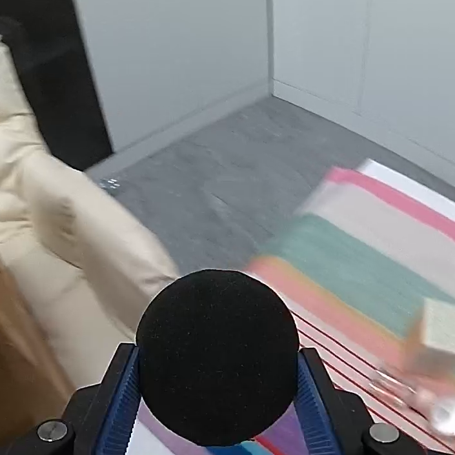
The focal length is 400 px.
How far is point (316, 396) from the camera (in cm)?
9.3
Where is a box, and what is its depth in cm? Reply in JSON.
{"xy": [4, 381], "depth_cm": 22.6}
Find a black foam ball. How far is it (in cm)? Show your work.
Pixel: (216, 337)
Endpoints: (217, 270), (217, 445)
Size in pixels = 445 - 270 = 175 px
Real size ≈ 5.4 cm
Distance from the camera = focal length · real size / size in pixels = 400 · 5.4 / 175 = 12.3 cm
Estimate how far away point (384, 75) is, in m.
1.124
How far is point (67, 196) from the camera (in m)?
0.426
